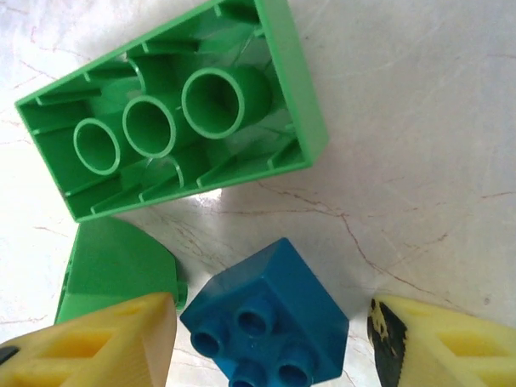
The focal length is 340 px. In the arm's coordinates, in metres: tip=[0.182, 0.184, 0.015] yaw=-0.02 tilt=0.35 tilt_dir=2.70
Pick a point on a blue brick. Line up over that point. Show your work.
Blue brick: at (263, 318)
Where the gripper would land: (273, 310)
Gap right in the picture ≈ 0.003 m
Gap up in the picture ≈ 0.009 m (measured parallel to the ground, though from here the point appears below the landing spot)
Picture right, in the arm's axes = (cos(yaw), sin(yaw)) = (cos(-0.02), sin(-0.02)) = (1.000, -0.020)
Picture up, in the arm's axes = (-sin(yaw), cos(yaw)) = (0.020, 1.000)
Move = gap right × picture right + gap up × picture up = 0.003 × (1.000, -0.020) + 0.009 × (0.020, 1.000) = (0.003, 0.009) m
New position = tip + move = (0.182, 0.184) + (0.003, 0.009) = (0.185, 0.193) m
Distance to move = √(0.003² + 0.009²) = 0.009 m
Lined up to begin with (within 0.02 m)? 0.009 < 0.02, so yes
